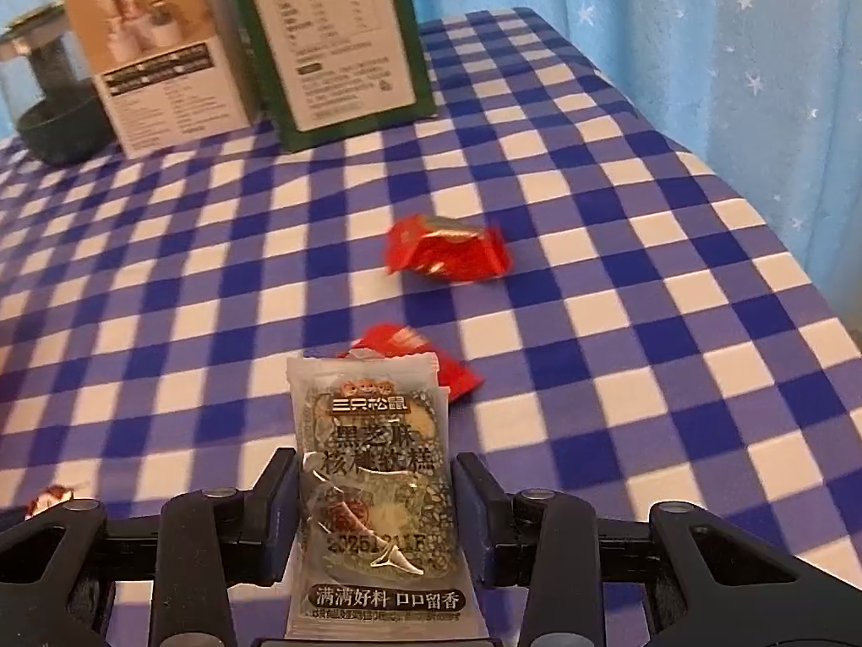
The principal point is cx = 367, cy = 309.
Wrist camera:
> Find the red packet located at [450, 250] in the camera frame (x right, y down, z forward) and report its coordinates in millimeters.
(40, -35, 336)
